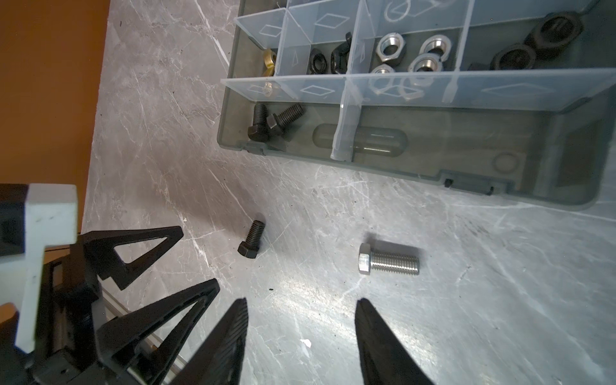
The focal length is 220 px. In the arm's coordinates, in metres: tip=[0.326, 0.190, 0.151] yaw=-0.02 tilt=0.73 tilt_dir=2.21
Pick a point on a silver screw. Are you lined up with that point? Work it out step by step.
Silver screw: at (403, 263)
Where the gripper would land if it went straight down: (360, 256)
Offset right in the picture ~ 0.033 m
Offset up in the picture ~ -0.004 m
Picture right, in the arm's axes = (cos(yaw), sin(yaw)) = (cos(-0.02), sin(-0.02)) = (1.000, -0.020)
Picture up, in the arm's axes = (-sin(yaw), cos(yaw)) = (0.020, 1.000)
Move = offset right * picture right + offset up * picture up = 0.033 * (1.000, -0.020) + (-0.004) * (0.020, 1.000) = (0.033, -0.005) m
New position = tip + move = (0.326, 0.190) + (0.033, -0.005) = (0.359, 0.185) m
Length of the move = sqrt(0.033**2 + (-0.005)**2) = 0.033 m
Lined up (within 0.02 m)? 0.033 >= 0.02, so no
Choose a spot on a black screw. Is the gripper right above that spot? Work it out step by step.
Black screw: at (249, 246)
Where the gripper would land if it went straight down: (360, 256)
Offset right in the picture ~ -0.137 m
Offset up in the picture ~ -0.002 m
Picture right, in the arm's axes = (cos(yaw), sin(yaw)) = (cos(-0.02), sin(-0.02)) = (1.000, -0.020)
Picture up, in the arm's axes = (-sin(yaw), cos(yaw)) = (0.020, 1.000)
Move = offset right * picture right + offset up * picture up = -0.137 * (1.000, -0.020) + (-0.002) * (0.020, 1.000) = (-0.137, 0.001) m
New position = tip + move = (0.326, 0.190) + (-0.137, 0.001) = (0.189, 0.191) m
Length of the move = sqrt((-0.137)**2 + 0.001**2) = 0.137 m
Lined up (within 0.02 m)? 0.137 >= 0.02, so no
